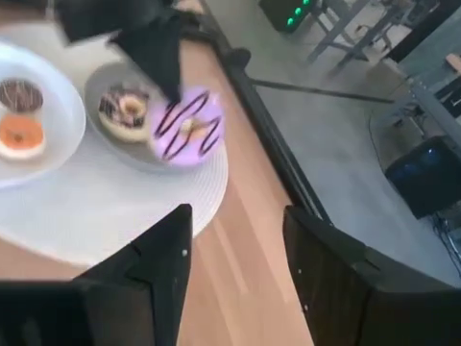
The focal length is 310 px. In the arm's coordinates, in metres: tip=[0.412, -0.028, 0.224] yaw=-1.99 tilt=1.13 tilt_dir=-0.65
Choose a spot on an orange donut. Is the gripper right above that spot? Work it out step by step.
Orange donut: pixel (17, 136)
Where the gripper would land: below the image
Offset right in the image ≈ -0.131 m
Offset up in the image ≈ 0.174 m
Image right, in the arm's axes = (cos(yaw), sin(yaw)) = (cos(-1.99), sin(-1.99)) = (-0.407, -0.913)
Image up, in the arm's axes = (-sin(yaw), cos(yaw)) = (0.913, -0.407)
Move = offset right · image right + offset up · image up = -0.131 · (-0.407, -0.913) + 0.174 · (0.913, -0.407) = (0.212, 0.049) m
Target = tip + move = (0.412, -0.028) + (0.212, 0.049) = (0.624, 0.021) m
Length of the move = √(0.212² + 0.049²) = 0.218 m
Lined up (within 0.02 m)? 0.218 ≥ 0.02, so no
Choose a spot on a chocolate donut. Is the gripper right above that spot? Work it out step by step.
Chocolate donut: pixel (17, 94)
Where the gripper would land: below the image
Offset right in the image ≈ -0.152 m
Offset up in the image ≈ 0.228 m
Image right, in the arm's axes = (cos(yaw), sin(yaw)) = (cos(-1.99), sin(-1.99)) = (-0.407, -0.913)
Image up, in the arm's axes = (-sin(yaw), cos(yaw)) = (0.913, -0.407)
Move = offset right · image right + offset up · image up = -0.152 · (-0.407, -0.913) + 0.228 · (0.913, -0.407) = (0.270, 0.046) m
Target = tip + move = (0.412, -0.028) + (0.270, 0.046) = (0.682, 0.018) m
Length of the move = √(0.270² + 0.046²) = 0.274 m
Lined up (within 0.02 m)? 0.274 ≥ 0.02, so no
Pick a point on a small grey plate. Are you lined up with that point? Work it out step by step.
Small grey plate: pixel (110, 78)
Where the gripper would land: below the image
Offset right in the image ≈ -0.069 m
Offset up in the image ≈ 0.322 m
Image right, in the arm's axes = (cos(yaw), sin(yaw)) = (cos(-1.99), sin(-1.99)) = (-0.407, -0.913)
Image up, in the arm's axes = (-sin(yaw), cos(yaw)) = (0.913, -0.407)
Move = offset right · image right + offset up · image up = -0.069 · (-0.407, -0.913) + 0.322 · (0.913, -0.407) = (0.322, -0.068) m
Target = tip + move = (0.412, -0.028) + (0.322, -0.068) = (0.734, -0.096) m
Length of the move = √(0.322² + (-0.068)²) = 0.329 m
Lined up (within 0.02 m)? 0.329 ≥ 0.02, so no
